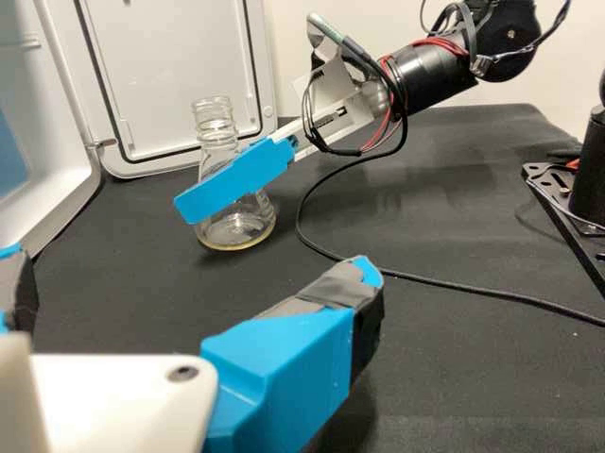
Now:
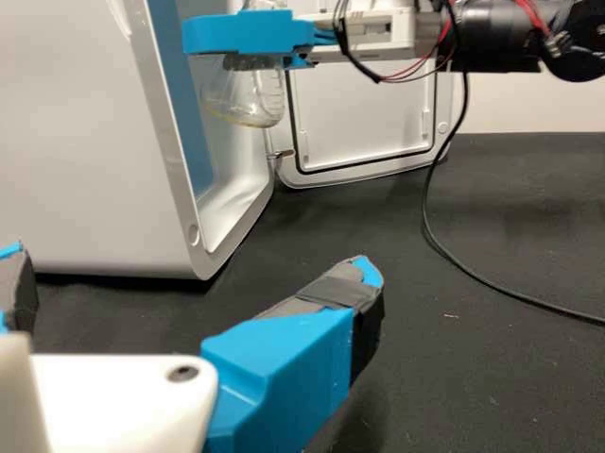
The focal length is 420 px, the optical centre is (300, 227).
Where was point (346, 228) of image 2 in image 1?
[170, 212]
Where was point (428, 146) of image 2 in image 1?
[257, 130]
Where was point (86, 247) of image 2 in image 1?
out of view
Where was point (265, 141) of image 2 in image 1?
[81, 131]
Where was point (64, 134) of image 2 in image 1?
out of view
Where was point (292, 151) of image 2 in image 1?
[114, 140]
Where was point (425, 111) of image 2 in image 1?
[249, 96]
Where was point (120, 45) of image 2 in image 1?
out of view
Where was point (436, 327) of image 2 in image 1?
[230, 289]
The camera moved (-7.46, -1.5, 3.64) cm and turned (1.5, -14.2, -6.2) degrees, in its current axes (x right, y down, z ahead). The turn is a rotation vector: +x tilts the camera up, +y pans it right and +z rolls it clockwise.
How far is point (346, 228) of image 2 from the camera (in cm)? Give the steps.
Match in image 1: (170, 212)
Lens distortion: small
Corrected for the turn = (170, 212) rotated by (-1.5, 14.2, 6.2) degrees = (280, 216)
Disparity in x = 280 - 346 = -66 px
Pixels from centre = 280 - 300 = -20 px
Depth = (focal length * move right - pixels from centre * move ahead) / disparity = (420 * (-7.46) - (-20) * 3.64) / (-66) = (-3133.2 - (-72.8)) / (-66) = -3060.4 / (-66) = 46.4 cm
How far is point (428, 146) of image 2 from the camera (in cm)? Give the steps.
Match in image 1: (257, 130)
Lens distortion: small
Corrected for the turn = (257, 130) rotated by (-1.5, 14.2, 6.2) degrees = (372, 142)
Disparity in x = 372 - 428 = -56 px
Pixels from centre = 372 - 300 = 72 px
Depth = (focal length * move right - pixels from centre * move ahead) / disparity = (420 * (-7.46) - 72 * 3.64) / (-56) = (-3133.2 - 262.08) / (-56) = -3395.28 / (-56) = 60.6 cm
